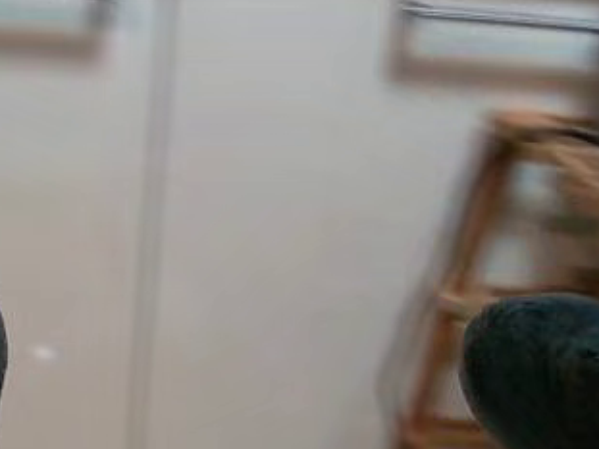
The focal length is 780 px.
**Question:** Would you say the spot at pixel (522, 355) sits under 50 mm away from the camera? Return a boolean.
**Answer:** False

**Question:** Distance of the spot at pixel (133, 224) from the lens? Answer in a sentence.
**Answer:** The spot at pixel (133, 224) is at a depth of 716 mm.

**Question:** Find the distance between the spot at pixel (416, 263) and the spot at pixel (101, 351). Answer in a sentence.
**Answer:** The direct distance between the spot at pixel (416, 263) and the spot at pixel (101, 351) works out to 327 mm.

**Question:** Taking 2000 mm as the threshold, is the spot at pixel (416, 263) beyond it from the camera? Return a boolean.
**Answer:** False

**Question:** what is distance between the spot at pixel (522, 355) and the spot at pixel (133, 224)
Answer in a sentence.
**Answer:** The Euclidean distance from the spot at pixel (522, 355) to the spot at pixel (133, 224) measures 646 mm.

**Question:** What's the camera's distance to the spot at pixel (124, 270)? Answer in a sentence.
**Answer:** The depth at the spot at pixel (124, 270) is 735 mm.

**Question:** What distance separates the spot at pixel (101, 351) from the camera? Answer in a sentence.
**Answer:** Relative to the camera, the spot at pixel (101, 351) sits at a depth of 768 mm.

**Question:** From the camera, how far is the spot at pixel (174, 299)? Answer in a sentence.
**Answer:** The depth at the spot at pixel (174, 299) is 758 mm.

